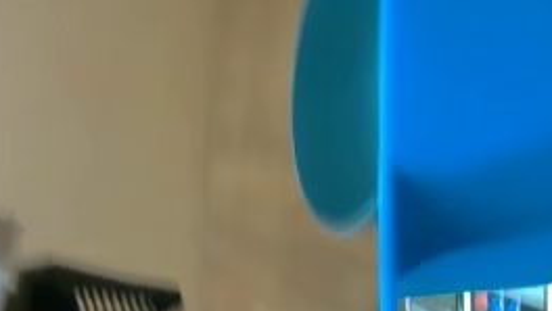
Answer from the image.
The actual distance between the surface at (5,307) and the surface at (49,251) is close to 73.6 centimeters.
The camera is separated from the surface at (222,5) by 114.6 centimeters.
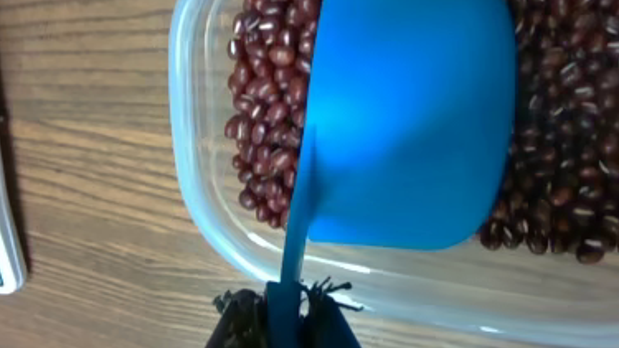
The actual distance between the surface at (471,244) and the surface at (108,127) is close to 18.0 centimeters.
The camera is separated from the surface at (268,20) by 15.4 centimeters.
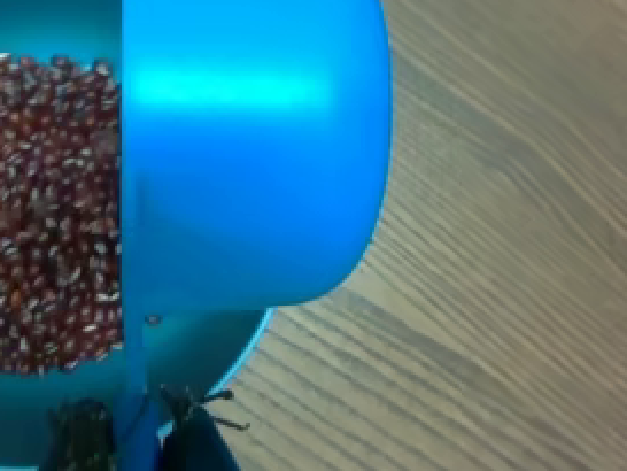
The actual distance between the surface at (251,373) and the surface at (460,373) is close to 9.8 centimeters.
The camera is separated from the surface at (184,343) by 26.4 centimeters.
